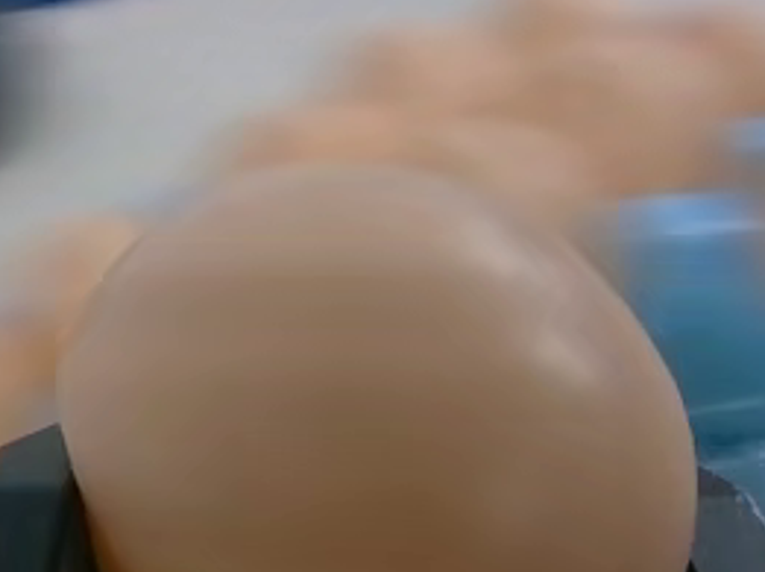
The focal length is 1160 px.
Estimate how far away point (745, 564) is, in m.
0.07
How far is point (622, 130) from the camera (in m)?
0.24
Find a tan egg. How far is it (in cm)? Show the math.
Position in the image: (376, 432)
Endpoints: (71, 459), (693, 459)
Size in pixels = 693 - 71 = 622 px
Physical size ≈ 4.0 cm
Distance from the camera = focal length * physical size / size in pixels = 1160 * 4.0 / 622 = 7.5 cm
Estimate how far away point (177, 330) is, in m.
0.07
